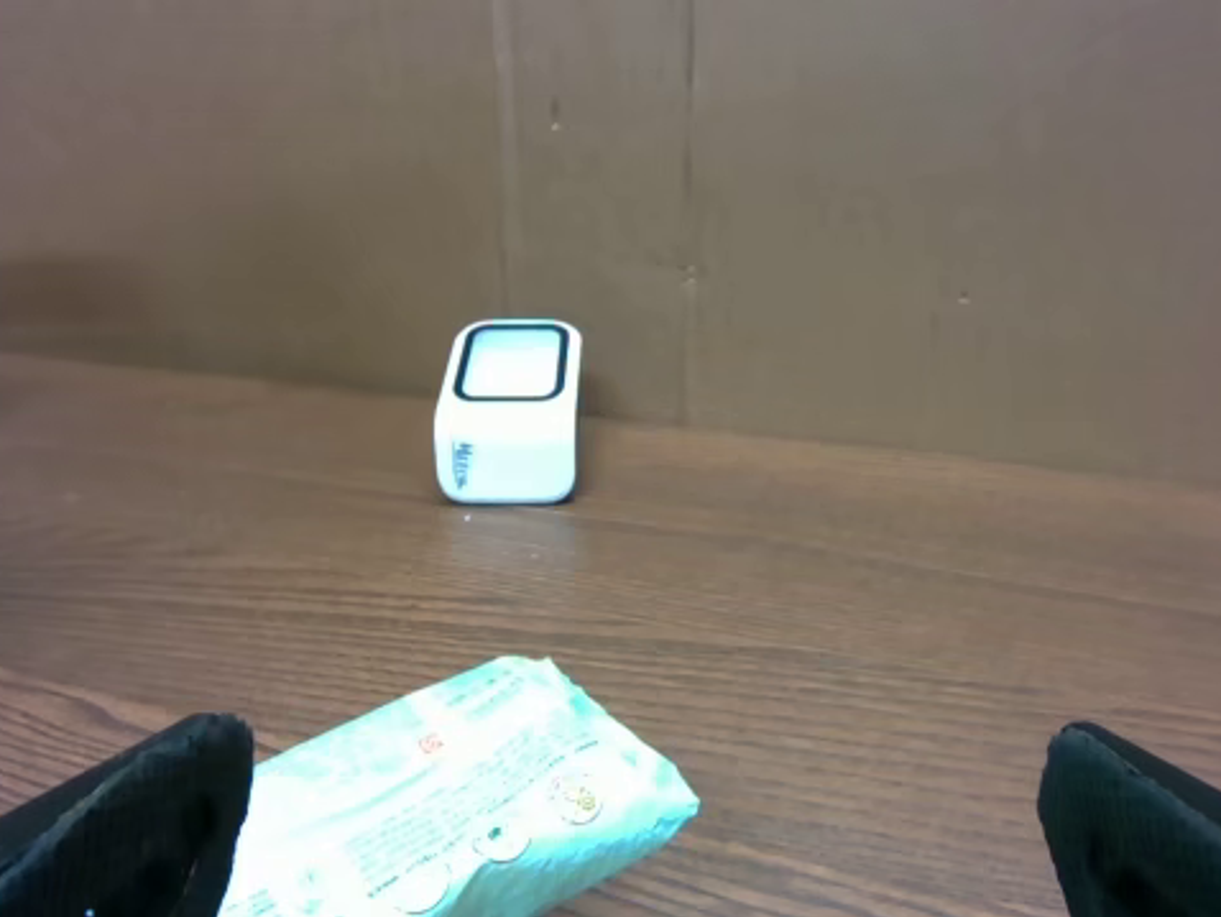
width (the small white box-shaped plastic scanner) = 9 centimetres
the small white box-shaped plastic scanner z distance from camera = 52 centimetres
the teal pack depth from viewpoint = 19 centimetres
